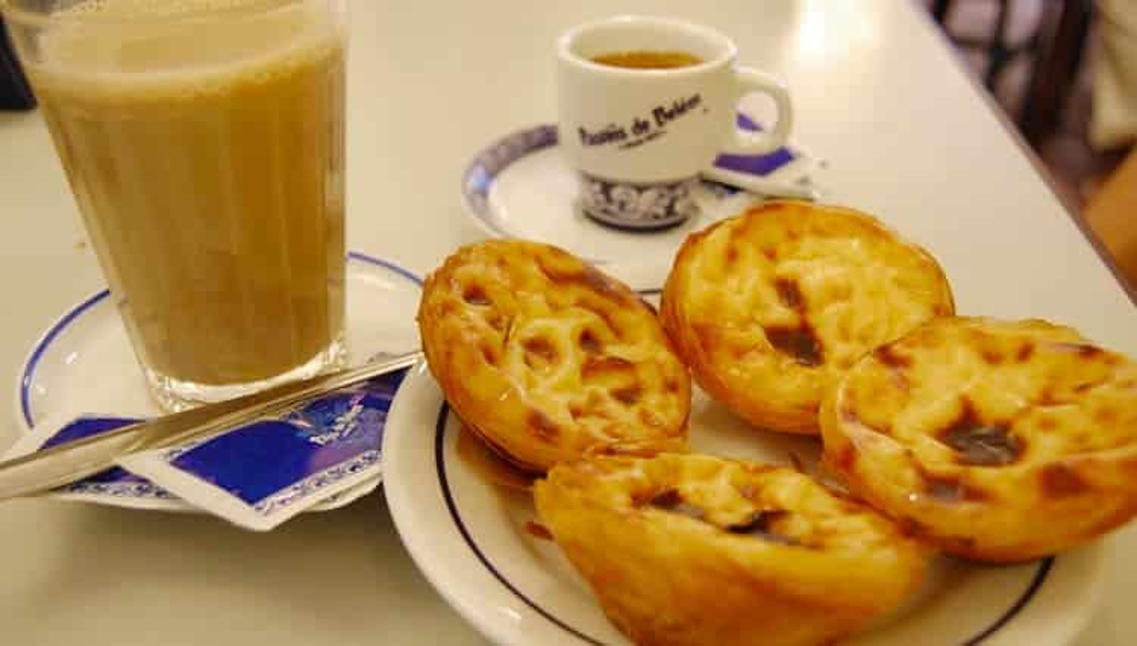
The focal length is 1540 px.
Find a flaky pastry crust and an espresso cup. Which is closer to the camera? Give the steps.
Flaky pastry crust: pixel (793, 305), depth ~ 43.3 cm
Espresso cup: pixel (654, 114), depth ~ 56.3 cm
Depths: 43.3 < 56.3
Answer: flaky pastry crust
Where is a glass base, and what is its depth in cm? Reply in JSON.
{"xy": [220, 393], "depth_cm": 46.5}
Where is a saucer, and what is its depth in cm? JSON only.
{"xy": [117, 379], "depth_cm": 46.5}
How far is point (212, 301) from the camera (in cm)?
45.1
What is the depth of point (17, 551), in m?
0.41
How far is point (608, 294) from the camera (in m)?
0.43
